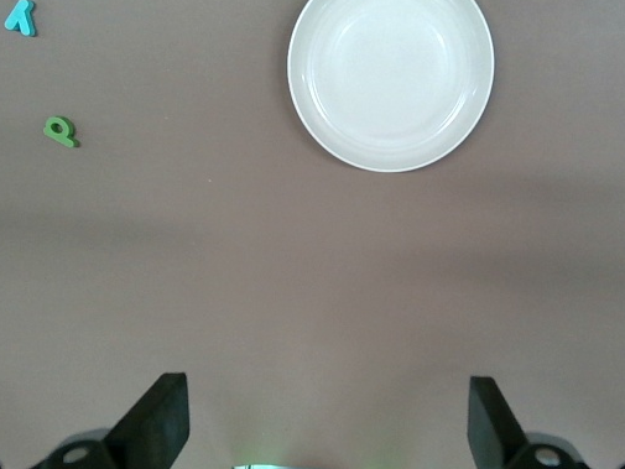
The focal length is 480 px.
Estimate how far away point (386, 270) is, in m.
0.55
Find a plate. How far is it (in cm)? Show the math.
Pixel: (390, 57)
Endpoints: (287, 64), (493, 64)
Size in pixels = 493 - 287 = 206 px
Physical size: about 19.9 cm
Depth = focal length * physical size / size in pixels = 480 * 19.9 / 206 = 46.4 cm
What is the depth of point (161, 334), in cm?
57.9
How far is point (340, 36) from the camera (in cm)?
46.5
